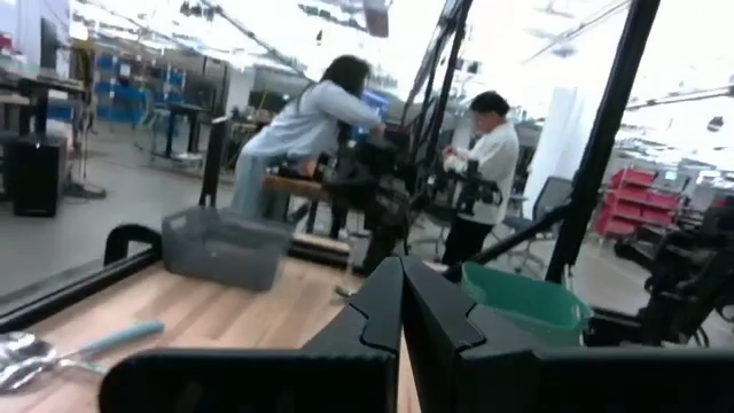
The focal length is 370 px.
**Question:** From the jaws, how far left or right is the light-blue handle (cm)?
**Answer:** left by 27.1

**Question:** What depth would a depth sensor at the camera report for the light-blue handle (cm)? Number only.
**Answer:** 42.9

